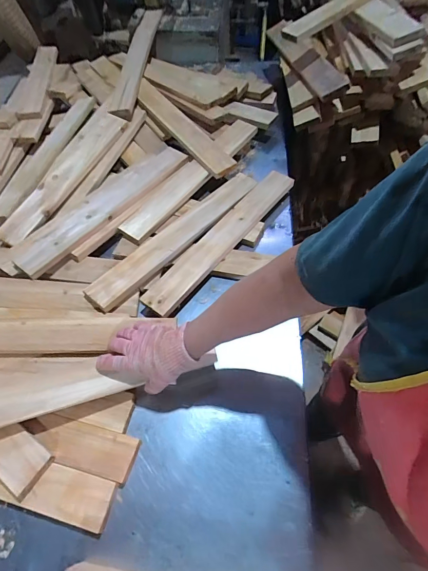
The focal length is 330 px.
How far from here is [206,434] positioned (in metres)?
0.592

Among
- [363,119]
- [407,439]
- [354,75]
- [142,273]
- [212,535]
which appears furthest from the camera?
[363,119]

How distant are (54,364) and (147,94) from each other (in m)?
0.947

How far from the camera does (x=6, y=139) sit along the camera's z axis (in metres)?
1.003

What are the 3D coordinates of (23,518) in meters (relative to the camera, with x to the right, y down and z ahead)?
(-0.303, 0.370, 0.529)

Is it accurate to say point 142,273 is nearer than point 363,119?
Yes

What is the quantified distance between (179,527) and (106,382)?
255 millimetres

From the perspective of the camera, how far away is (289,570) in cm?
47.9

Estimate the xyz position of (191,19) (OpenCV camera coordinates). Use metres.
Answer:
(-0.099, -1.176, 1.470)

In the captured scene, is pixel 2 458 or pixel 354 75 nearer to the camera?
pixel 2 458

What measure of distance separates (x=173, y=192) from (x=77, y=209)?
0.253 metres

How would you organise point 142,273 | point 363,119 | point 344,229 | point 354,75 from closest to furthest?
1. point 344,229
2. point 142,273
3. point 354,75
4. point 363,119

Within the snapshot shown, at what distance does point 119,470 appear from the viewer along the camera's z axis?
1.790ft

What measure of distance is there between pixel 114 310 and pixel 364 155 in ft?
2.728

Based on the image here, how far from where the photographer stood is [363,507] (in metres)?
1.119

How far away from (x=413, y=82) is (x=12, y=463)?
3.949 ft

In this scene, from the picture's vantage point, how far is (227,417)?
600mm

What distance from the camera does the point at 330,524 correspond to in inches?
43.29

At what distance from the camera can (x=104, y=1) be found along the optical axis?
1.582 metres

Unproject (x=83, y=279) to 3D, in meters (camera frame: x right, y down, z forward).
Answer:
(-0.297, -0.013, 0.758)

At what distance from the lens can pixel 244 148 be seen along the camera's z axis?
3.374 feet

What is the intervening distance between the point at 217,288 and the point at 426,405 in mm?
545

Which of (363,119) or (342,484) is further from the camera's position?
(342,484)
